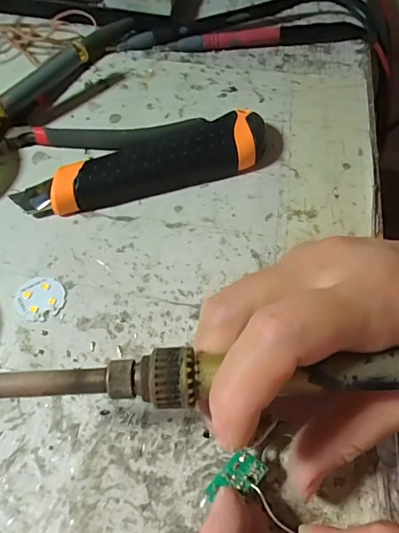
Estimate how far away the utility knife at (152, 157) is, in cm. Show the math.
Opposite edges: (17, 205), (265, 134)
True size across the line of sight ≈ 15.1 cm
Apparent size = √((265 - 17)² + (205 - 134)²) = 258 px
Focal length ≈ 410 px
Depth = focal length · true size / apparent size = 410 · 15.1 / 258 = 24.0 cm
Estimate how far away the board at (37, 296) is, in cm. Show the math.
Opposite edges: (14, 299), (66, 299)
True size across the line of sight ≈ 2.6 cm
Apparent size = 66 - 14 = 52 px
Depth = focal length · true size / apparent size = 410 · 2.6 / 52 = 20.5 cm
